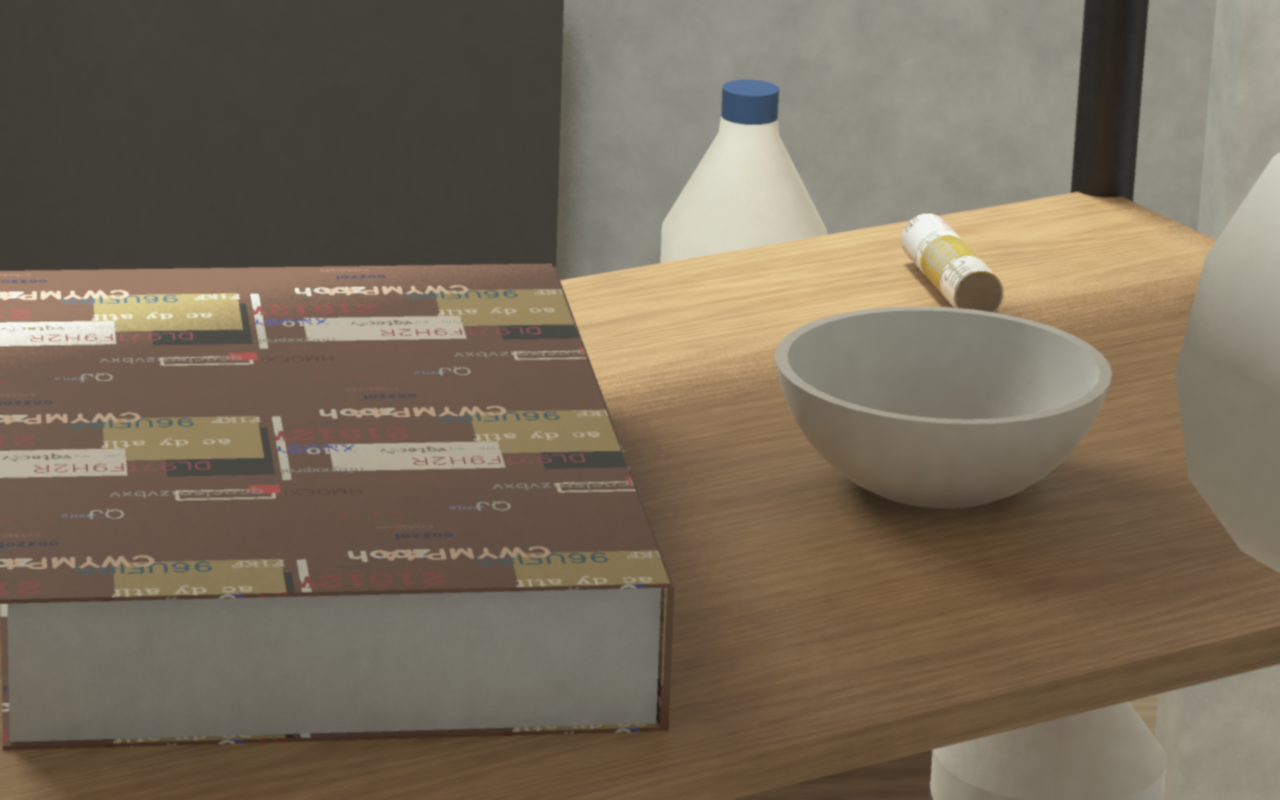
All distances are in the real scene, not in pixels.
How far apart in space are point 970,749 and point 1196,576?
0.201m

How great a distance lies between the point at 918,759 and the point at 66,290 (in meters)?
1.313

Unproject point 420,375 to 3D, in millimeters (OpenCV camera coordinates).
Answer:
(-52, -6, 1045)

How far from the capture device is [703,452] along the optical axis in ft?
3.605

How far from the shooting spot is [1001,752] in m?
1.218

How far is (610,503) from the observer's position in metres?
0.973

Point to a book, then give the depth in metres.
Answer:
(316, 511), 0.963 metres

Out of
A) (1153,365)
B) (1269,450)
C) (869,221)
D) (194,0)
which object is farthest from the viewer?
(869,221)

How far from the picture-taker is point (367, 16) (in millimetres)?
3583

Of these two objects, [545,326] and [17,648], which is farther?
[545,326]

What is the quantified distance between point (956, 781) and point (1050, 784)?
0.028 meters

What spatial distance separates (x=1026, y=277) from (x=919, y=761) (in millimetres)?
1144

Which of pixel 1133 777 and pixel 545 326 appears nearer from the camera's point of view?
pixel 545 326

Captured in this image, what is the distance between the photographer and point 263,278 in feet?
3.627

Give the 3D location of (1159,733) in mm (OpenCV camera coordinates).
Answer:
(374, 240, 3162)

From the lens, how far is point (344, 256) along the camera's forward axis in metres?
3.654

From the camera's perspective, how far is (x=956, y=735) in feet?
3.171

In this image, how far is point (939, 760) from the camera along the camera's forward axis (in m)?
1.233
